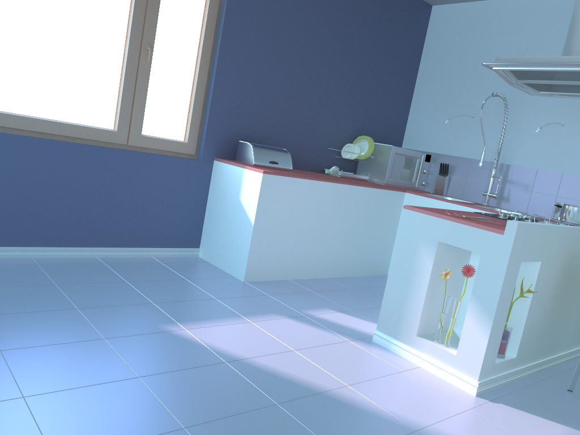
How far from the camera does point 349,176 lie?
4288 millimetres

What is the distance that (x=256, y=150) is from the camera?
3557 millimetres

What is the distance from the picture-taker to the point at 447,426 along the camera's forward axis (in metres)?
1.94

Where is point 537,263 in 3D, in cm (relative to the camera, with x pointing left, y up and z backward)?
(-119, -22, -242)

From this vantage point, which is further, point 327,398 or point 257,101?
point 257,101

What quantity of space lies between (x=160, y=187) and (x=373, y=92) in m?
2.22

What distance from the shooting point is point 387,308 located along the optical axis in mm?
2656

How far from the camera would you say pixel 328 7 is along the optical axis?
403cm

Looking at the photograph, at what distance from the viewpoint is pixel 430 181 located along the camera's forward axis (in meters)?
4.75

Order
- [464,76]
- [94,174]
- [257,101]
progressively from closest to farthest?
[94,174] < [257,101] < [464,76]

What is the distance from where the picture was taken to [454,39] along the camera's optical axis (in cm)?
464

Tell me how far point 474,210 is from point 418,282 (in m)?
1.51

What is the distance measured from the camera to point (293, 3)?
3810mm

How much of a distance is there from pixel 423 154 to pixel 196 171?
2.21m

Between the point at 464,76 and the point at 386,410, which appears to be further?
the point at 464,76

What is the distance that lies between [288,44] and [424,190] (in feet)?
6.32

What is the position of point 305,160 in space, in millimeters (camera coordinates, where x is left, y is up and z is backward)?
(-132, 487, -4251)

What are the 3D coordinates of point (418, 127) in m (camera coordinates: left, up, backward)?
(-1.26, 0.88, -4.89)

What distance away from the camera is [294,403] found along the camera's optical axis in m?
1.89

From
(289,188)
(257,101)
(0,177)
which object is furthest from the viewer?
(257,101)

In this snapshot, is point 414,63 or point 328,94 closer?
point 328,94

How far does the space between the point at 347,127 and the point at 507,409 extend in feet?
9.37

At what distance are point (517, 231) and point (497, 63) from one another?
1.13 m
